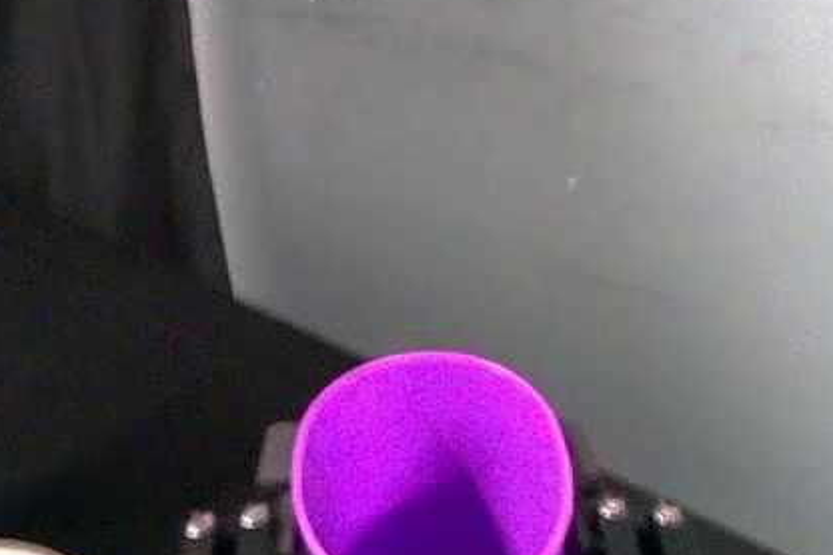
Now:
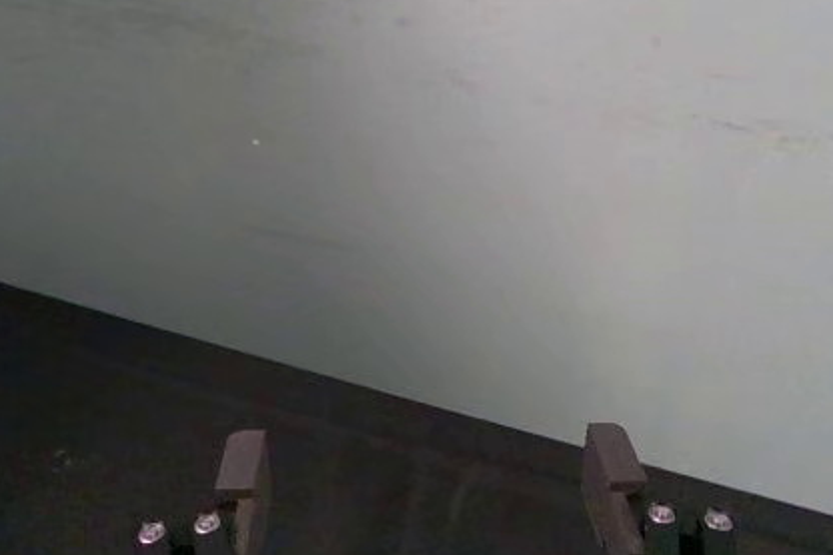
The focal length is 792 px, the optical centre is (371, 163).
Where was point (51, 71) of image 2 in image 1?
[370, 102]
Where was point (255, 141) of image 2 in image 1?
[572, 180]
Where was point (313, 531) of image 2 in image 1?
out of view
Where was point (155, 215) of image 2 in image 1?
[466, 247]
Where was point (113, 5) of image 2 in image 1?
[429, 38]
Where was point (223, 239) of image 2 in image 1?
[535, 278]
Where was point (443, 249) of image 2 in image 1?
[792, 315]
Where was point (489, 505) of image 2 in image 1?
out of view
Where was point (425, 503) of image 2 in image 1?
out of view
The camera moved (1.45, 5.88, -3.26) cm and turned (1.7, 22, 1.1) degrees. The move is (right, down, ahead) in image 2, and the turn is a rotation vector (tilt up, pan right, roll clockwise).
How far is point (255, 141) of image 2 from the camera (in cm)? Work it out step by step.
Match in image 1: (572, 180)
Lens distortion: small
Without the rotation = (572, 180) rotated by (-1.7, -22, -1.1) degrees = (264, 202)
Parallax in y = 202 − 141 = 61 px
Pixels from centre = 202 − 163 = 39 px
Depth = (focal length × move down − pixels from centre × move ahead) / parallax = (792 × 5.88 − 39 × (-3.26)) / 61 = (4656.96 − (-127.14)) / 61 = 4784.1 / 61 = 78.4 cm
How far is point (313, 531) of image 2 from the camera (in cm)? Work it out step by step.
Match in image 1: out of view, so can't triangulate
Estimated depth ≈ 35.6 cm
